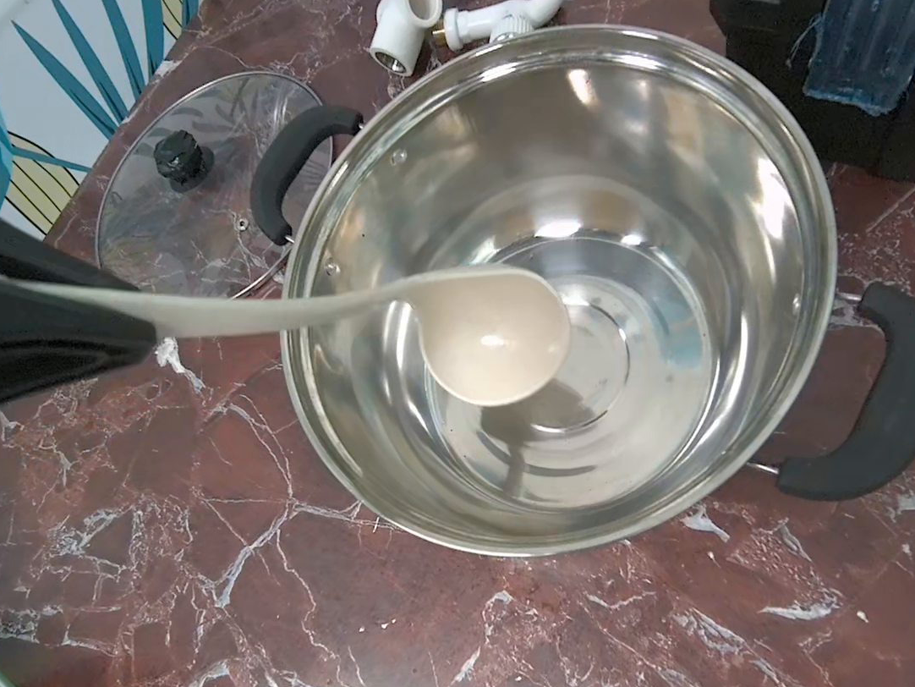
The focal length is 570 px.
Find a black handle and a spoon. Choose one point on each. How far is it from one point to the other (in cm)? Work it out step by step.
Black handle: at (320, 123), depth ≈ 32.7 cm
Spoon: at (495, 324), depth ≈ 31.9 cm
Offset in the image plane ≈ 14.8 cm
Depth offset = 32.7 − 31.9 = 0.8 cm
Distance = √(offset in the image plane² + depth offset²) = √(14.8² + 0.8²) = 14.8 cm
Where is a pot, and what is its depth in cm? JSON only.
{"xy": [590, 155], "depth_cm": 33.6}
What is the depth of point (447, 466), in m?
0.358
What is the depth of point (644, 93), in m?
0.299
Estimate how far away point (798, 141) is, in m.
0.243
